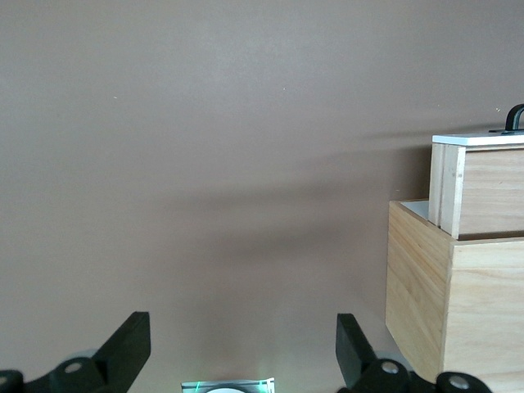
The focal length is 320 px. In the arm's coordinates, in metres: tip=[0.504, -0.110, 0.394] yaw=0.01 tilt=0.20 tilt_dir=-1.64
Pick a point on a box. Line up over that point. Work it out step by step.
Box: at (459, 303)
Where the gripper would land: (261, 171)
Error right in the picture ≈ 0.241 m
Error up in the picture ≈ -0.123 m
Picture right, in the arm's axes = (cos(yaw), sin(yaw)) = (cos(0.01), sin(0.01)) = (1.000, 0.010)
Picture up, in the arm's axes = (-sin(yaw), cos(yaw)) = (-0.010, 1.000)
Move = error right × picture right + error up × picture up = 0.241 × (1.000, 0.010) + (-0.123) × (-0.010, 1.000) = (0.242, -0.121) m
New position = tip + move = (0.504, -0.110) + (0.242, -0.121) = (0.746, -0.231) m
Distance to move = √(0.242² + (-0.121)²) = 0.271 m
Lined up to begin with (within 0.02 m)? 0.271 ≥ 0.02, so no
